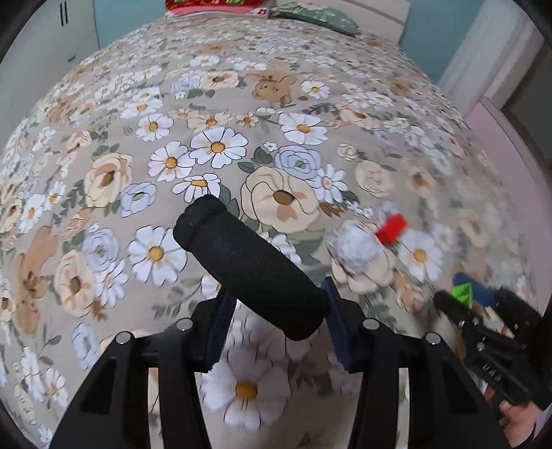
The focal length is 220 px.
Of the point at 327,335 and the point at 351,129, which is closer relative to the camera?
the point at 327,335

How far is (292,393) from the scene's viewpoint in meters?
0.154

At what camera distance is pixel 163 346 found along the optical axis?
0.202 ft

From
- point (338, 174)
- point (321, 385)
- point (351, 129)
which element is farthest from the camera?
point (351, 129)

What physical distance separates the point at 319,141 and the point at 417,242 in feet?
0.666

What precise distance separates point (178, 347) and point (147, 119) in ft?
1.150

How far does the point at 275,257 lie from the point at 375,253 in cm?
13.4

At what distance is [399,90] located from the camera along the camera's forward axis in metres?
0.518

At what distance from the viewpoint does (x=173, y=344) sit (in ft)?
0.208

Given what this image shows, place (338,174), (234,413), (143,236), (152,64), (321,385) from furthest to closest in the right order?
(152,64) > (338,174) > (143,236) > (321,385) > (234,413)

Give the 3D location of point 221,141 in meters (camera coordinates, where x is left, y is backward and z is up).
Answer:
(0.073, -0.271, 0.112)

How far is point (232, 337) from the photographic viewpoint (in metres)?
0.172

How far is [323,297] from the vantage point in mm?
100

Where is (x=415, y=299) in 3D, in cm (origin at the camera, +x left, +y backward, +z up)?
(-16.7, -21.0, -9.0)

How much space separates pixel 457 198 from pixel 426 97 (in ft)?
1.773

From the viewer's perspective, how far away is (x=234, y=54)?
457mm

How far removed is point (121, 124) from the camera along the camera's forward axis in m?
0.269

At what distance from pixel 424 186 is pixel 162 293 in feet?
1.313

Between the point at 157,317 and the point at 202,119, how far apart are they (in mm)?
274

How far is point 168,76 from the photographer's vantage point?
36.6 cm

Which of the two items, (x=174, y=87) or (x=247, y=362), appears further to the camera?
(x=174, y=87)

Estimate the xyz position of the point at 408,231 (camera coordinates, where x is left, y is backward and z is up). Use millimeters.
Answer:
(-178, -254, -8)

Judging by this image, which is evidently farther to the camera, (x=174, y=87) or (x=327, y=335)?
(x=174, y=87)
